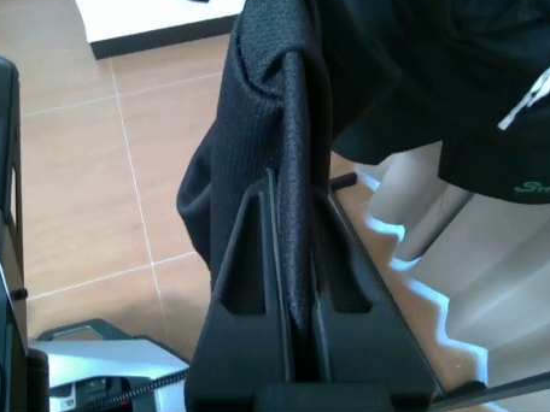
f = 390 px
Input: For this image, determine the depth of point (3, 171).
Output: ~36.2 cm
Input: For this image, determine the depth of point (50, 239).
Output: ~120.4 cm
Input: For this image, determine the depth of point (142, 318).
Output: ~109.4 cm
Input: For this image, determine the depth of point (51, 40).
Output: ~171.8 cm
